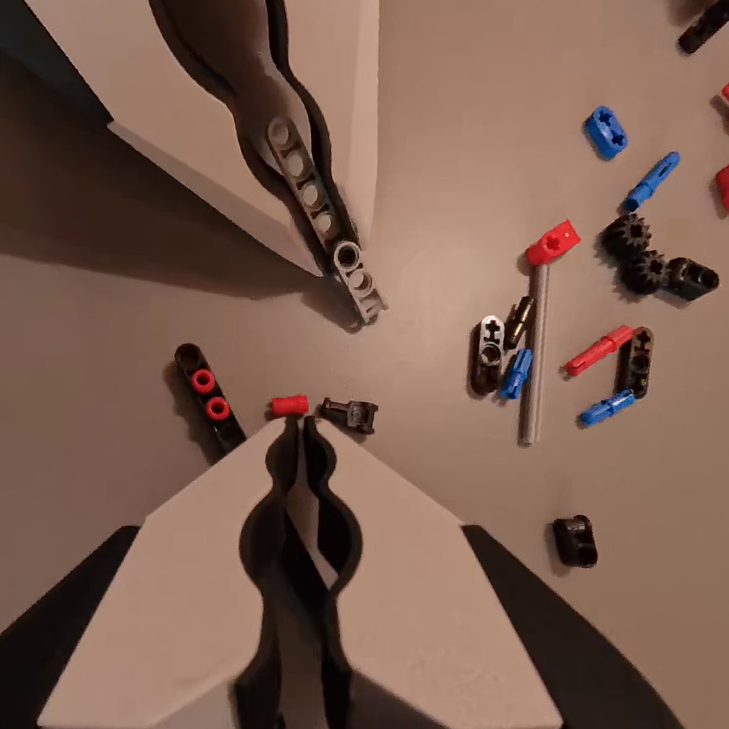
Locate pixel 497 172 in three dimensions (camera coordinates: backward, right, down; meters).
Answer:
(-0.193, 0.040, -0.056)

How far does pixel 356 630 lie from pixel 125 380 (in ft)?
0.34

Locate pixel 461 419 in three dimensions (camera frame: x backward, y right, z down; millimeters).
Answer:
(-169, 29, 19)

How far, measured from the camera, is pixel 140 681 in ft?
0.19

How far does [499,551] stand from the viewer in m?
0.09

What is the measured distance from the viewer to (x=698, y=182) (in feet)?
0.70

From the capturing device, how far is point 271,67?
18.1 centimetres

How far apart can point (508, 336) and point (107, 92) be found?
12.0 centimetres

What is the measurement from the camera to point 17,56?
0.374 feet

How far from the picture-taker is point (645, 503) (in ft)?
0.58

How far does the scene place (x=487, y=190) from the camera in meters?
0.19

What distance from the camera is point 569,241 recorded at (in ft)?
0.61

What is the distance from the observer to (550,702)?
6.3 centimetres

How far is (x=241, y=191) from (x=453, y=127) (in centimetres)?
8.4

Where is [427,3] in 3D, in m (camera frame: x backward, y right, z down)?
(-0.201, 0.018, -0.108)
